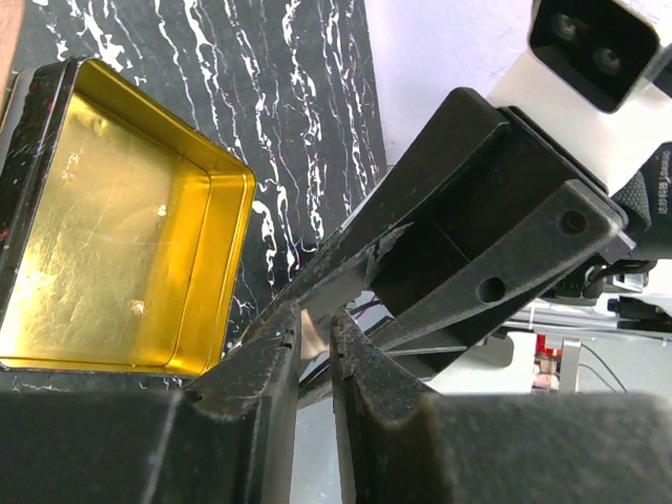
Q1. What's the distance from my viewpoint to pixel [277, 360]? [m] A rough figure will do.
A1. ~0.09 meters

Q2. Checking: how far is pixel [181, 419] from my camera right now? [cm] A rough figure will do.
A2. ~3 centimeters

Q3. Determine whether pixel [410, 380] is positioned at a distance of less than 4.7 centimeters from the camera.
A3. No

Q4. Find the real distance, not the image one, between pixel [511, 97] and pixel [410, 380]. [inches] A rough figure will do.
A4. ~5 inches

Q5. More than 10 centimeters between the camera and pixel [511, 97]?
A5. Yes

